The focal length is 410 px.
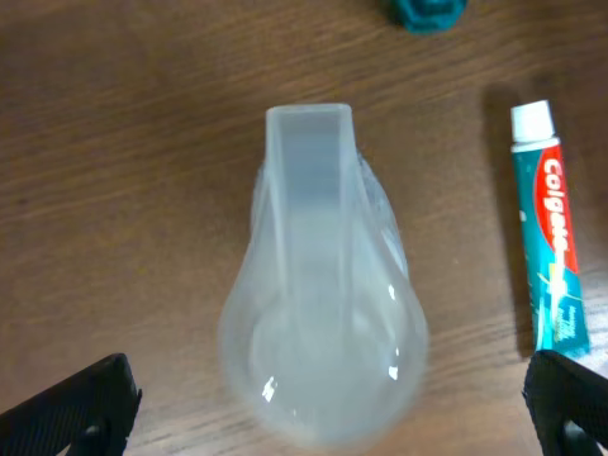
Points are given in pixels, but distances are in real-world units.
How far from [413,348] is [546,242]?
0.303 feet

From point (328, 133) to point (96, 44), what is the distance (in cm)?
13.7

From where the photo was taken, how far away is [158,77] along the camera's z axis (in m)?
0.23

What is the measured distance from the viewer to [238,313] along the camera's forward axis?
0.24 meters

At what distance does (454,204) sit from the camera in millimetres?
223

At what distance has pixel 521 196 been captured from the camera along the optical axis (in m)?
0.21

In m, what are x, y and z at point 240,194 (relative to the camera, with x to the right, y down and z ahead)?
(-0.035, -0.019, 0.236)

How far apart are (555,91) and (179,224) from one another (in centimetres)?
22.0

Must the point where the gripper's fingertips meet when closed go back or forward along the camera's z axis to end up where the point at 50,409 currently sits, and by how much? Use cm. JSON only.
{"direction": "back", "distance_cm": 2.4}

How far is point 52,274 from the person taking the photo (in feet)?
0.83

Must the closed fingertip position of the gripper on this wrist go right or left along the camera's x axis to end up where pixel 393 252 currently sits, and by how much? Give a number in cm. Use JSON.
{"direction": "right", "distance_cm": 4.4}

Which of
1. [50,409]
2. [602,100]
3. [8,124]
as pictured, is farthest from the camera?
[8,124]

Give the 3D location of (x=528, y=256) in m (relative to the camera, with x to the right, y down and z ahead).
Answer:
(0.121, 0.015, 0.211)

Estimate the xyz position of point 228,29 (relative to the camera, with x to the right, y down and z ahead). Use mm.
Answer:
(-40, -107, 224)

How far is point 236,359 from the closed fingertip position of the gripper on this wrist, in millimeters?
166

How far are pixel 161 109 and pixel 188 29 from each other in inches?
1.78

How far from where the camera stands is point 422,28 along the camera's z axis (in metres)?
0.20

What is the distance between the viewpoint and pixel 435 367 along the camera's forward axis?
237mm

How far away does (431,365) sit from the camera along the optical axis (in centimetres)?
23.7

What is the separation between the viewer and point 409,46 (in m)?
0.21

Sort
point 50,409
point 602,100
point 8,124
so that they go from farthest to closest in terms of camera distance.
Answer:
point 8,124
point 602,100
point 50,409

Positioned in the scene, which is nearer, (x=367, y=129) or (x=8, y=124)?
(x=367, y=129)

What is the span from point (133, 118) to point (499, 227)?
8.40 inches

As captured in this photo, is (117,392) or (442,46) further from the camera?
(442,46)

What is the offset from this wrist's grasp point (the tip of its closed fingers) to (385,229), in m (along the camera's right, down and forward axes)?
(0.039, -0.033, 0.132)

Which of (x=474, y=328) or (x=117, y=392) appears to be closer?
(x=117, y=392)
